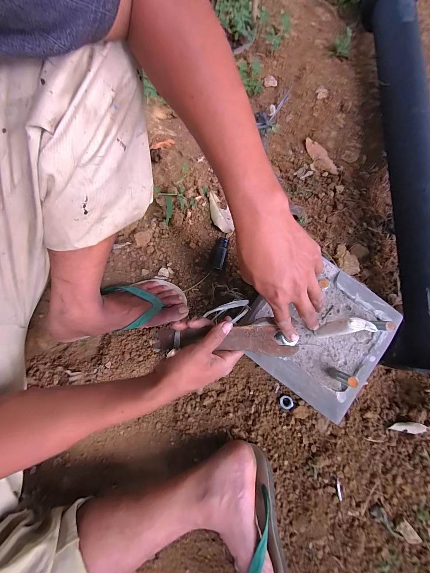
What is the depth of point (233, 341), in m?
0.351
